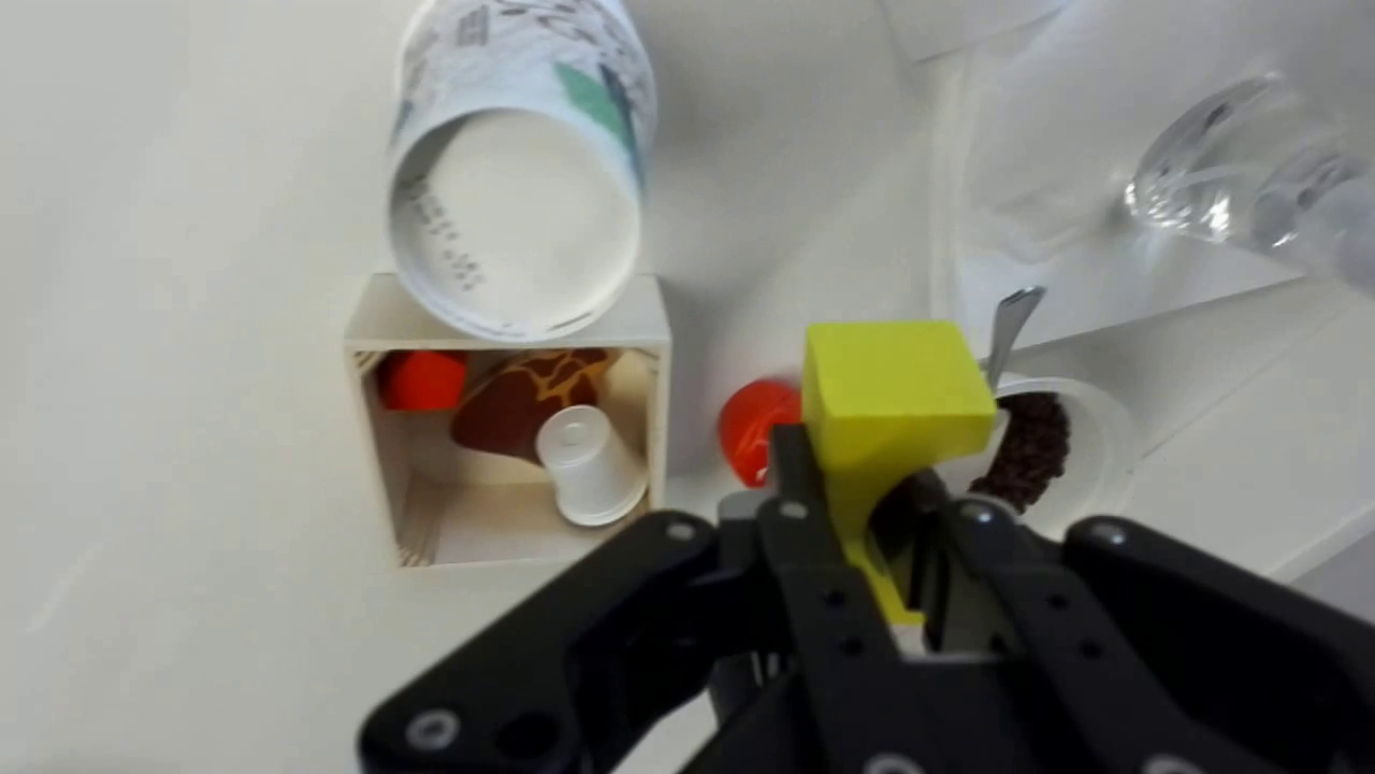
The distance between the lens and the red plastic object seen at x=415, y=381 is 347 millimeters.
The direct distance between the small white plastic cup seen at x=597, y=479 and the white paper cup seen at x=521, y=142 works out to 226 millimeters.
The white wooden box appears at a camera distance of 417 millimeters.
